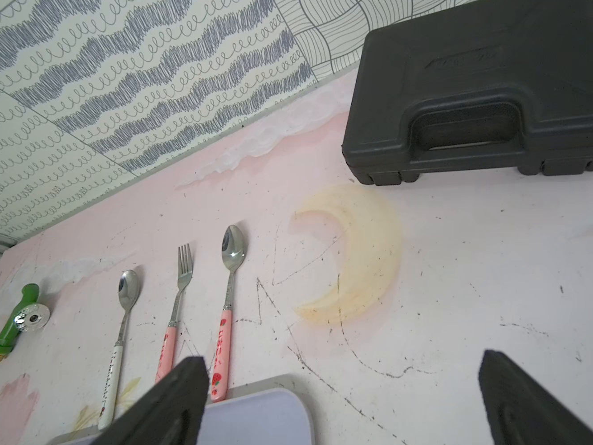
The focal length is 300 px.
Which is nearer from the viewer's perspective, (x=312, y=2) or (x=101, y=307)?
(x=312, y=2)

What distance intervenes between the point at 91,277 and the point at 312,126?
1.383 feet

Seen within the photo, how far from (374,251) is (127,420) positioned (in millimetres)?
253

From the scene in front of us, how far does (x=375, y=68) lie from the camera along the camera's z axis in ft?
1.055

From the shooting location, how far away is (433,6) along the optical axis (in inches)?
16.22

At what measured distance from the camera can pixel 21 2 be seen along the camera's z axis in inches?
16.61

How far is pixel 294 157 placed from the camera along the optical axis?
0.426 m

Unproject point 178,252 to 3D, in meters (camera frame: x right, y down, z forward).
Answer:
(-0.162, 0.038, 0.456)

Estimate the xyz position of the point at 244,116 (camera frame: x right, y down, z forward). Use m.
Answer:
(-0.091, -0.181, 0.552)

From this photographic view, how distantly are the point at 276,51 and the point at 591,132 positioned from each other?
416mm

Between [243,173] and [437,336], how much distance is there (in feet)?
1.114

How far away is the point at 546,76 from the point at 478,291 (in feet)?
0.581

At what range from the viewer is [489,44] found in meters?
0.255

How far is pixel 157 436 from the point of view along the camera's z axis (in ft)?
0.268

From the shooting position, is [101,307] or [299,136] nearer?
[299,136]

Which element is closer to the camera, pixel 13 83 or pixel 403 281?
pixel 403 281

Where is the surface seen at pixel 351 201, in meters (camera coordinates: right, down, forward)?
(0.067, -0.024, 0.342)

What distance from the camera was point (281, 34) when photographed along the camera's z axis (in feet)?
1.457

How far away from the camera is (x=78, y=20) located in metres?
0.437

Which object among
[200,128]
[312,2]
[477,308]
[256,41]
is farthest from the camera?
[200,128]

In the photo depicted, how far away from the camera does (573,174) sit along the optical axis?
22.4 centimetres

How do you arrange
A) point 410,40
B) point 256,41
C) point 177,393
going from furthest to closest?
point 256,41, point 410,40, point 177,393

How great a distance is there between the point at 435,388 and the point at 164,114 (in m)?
0.550
